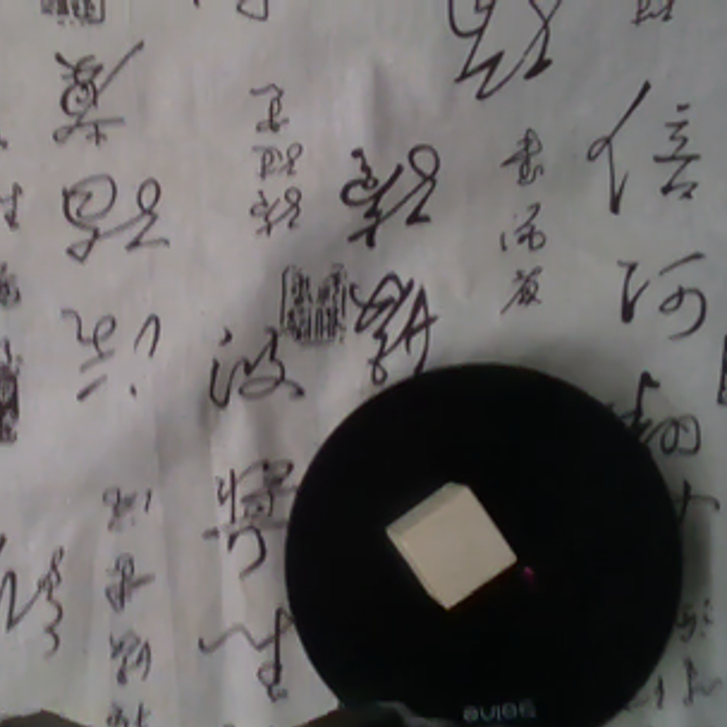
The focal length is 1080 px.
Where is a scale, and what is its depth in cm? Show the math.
Location: (572, 646)
Edges: (295, 502), (679, 593)
Size in pixels = sqrt((679 - 295)**2 + (593 - 502)**2) = 395 px
Actual size ~ 14.8 cm
Depth = focal length * actual size / size in pixels = 1080 * 14.8 / 395 = 40.5 cm
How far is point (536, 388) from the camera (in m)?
0.404
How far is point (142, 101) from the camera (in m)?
0.417
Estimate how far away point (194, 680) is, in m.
0.423
